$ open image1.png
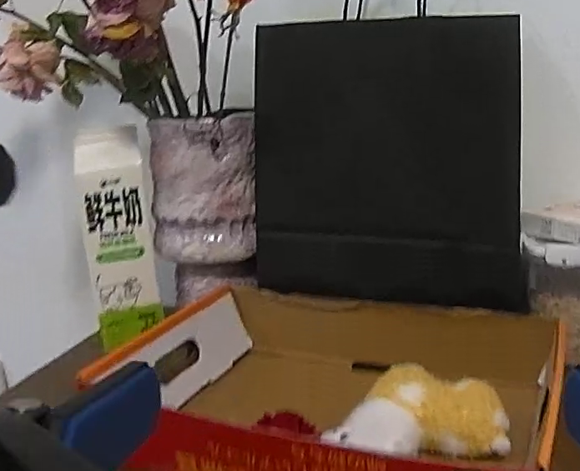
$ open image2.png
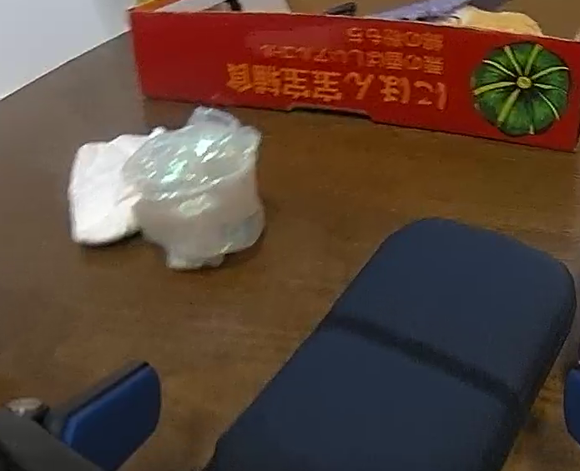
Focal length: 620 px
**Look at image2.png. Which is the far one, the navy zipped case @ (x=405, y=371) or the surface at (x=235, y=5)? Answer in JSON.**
{"result": "surface at (x=235, y=5)"}

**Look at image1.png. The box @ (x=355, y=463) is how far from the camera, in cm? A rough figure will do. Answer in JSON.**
{"result_cm": 34}

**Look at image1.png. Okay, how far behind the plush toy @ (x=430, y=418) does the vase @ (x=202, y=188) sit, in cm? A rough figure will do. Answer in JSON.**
{"result_cm": 20}

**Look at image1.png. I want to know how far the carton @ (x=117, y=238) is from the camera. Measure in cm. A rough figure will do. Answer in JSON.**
{"result_cm": 62}

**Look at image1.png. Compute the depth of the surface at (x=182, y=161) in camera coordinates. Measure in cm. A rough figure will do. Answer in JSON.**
{"result_cm": 61}

